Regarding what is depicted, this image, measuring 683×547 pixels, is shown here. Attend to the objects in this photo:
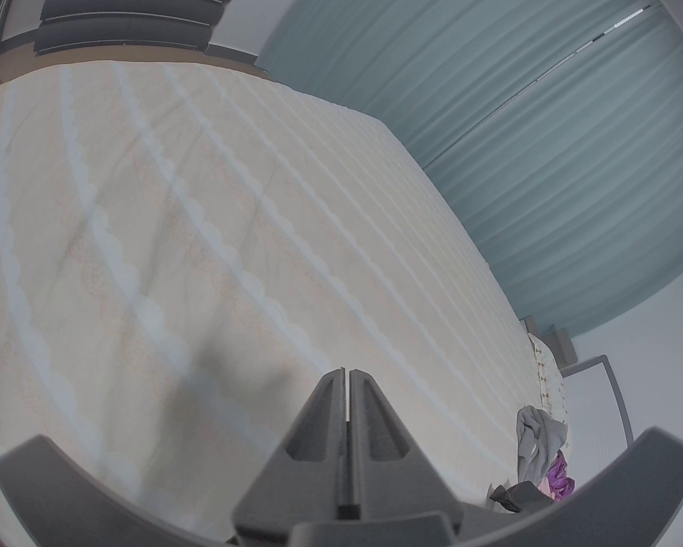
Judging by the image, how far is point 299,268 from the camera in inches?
8.53

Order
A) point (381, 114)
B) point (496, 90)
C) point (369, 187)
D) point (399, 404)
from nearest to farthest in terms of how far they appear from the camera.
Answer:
point (399, 404), point (369, 187), point (496, 90), point (381, 114)

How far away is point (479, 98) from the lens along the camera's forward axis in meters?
0.879

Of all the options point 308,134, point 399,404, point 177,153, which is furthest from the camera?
point 308,134

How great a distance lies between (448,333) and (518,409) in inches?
17.38

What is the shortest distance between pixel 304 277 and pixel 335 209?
0.132 m

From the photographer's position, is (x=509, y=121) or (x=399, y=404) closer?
(x=399, y=404)

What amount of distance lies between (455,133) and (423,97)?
0.285 metres

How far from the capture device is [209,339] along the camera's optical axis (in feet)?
0.448

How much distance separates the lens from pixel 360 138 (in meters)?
0.568

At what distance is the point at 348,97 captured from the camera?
121.2 cm

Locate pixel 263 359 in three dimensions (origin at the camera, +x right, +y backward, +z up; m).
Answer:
(-0.058, -0.155, -0.064)

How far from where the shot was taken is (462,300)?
1.604ft

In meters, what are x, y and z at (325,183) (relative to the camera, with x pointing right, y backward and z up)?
(-0.024, -0.318, 0.134)

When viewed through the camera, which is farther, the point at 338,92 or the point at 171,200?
the point at 338,92

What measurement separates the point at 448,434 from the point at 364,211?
357 millimetres

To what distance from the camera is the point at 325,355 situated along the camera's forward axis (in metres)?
0.191

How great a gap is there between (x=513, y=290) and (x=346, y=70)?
74.25 inches

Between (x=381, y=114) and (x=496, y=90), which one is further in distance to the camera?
(x=381, y=114)

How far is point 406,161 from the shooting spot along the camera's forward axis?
816 millimetres

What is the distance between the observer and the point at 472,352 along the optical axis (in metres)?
0.402

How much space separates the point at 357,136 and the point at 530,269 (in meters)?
1.417

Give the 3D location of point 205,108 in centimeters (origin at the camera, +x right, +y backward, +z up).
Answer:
(-18.3, -22.2, 21.6)
